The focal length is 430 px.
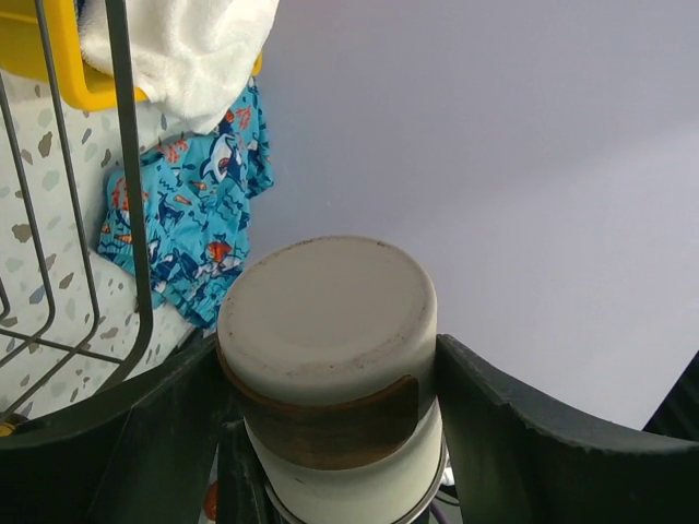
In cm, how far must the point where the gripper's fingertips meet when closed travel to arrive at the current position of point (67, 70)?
24.5

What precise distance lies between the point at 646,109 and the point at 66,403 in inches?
33.93

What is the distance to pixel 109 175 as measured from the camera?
0.408 metres

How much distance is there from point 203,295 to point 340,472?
54.9 centimetres

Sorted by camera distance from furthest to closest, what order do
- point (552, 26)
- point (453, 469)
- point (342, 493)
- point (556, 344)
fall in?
point (556, 344) → point (552, 26) → point (342, 493) → point (453, 469)

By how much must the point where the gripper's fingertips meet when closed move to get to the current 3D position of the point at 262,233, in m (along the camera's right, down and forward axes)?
(-0.176, -0.088, 0.689)

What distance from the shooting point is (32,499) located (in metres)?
0.054

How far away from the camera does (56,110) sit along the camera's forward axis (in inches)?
11.59

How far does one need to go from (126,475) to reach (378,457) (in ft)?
0.226

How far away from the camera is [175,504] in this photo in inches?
3.58

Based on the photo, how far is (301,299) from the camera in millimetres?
121

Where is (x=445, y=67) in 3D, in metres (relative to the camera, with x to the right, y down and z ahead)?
(0.140, -0.313, 0.668)

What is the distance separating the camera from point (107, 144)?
1.297 feet

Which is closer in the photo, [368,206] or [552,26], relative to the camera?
[552,26]

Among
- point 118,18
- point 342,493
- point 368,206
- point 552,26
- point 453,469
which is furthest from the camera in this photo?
point 368,206

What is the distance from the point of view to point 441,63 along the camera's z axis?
0.667 metres

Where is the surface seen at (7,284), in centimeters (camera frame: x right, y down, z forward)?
(-26.1, 1.4, 31.4)

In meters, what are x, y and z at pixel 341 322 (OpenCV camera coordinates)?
(-0.004, 0.015, 0.113)

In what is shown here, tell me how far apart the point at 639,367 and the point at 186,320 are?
0.884m

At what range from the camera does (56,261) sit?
0.359 m

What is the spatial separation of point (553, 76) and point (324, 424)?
2.345 feet

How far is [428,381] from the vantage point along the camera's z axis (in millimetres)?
119

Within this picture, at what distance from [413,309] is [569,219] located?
0.739 m

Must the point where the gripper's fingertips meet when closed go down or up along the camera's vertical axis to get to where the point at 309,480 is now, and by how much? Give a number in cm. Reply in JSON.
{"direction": "down", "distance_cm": 3.9}

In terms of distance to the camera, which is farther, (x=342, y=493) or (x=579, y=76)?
(x=579, y=76)

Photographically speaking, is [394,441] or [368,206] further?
[368,206]

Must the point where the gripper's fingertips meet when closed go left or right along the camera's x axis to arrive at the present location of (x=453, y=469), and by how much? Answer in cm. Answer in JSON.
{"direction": "right", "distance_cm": 3.3}
